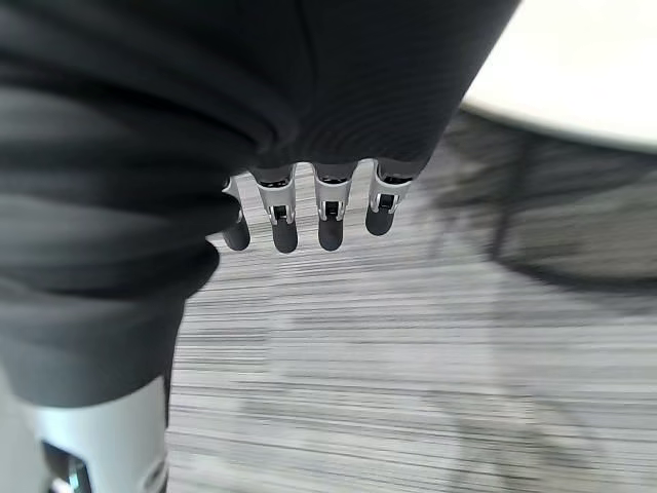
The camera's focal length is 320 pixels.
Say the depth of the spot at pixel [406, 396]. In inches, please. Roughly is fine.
24 in
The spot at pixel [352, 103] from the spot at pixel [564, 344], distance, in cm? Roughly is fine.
62 cm
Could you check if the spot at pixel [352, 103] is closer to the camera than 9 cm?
yep
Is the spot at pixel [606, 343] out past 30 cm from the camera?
yep
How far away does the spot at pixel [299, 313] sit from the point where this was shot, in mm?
752 mm
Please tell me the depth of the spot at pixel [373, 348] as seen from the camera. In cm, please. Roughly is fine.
66 cm
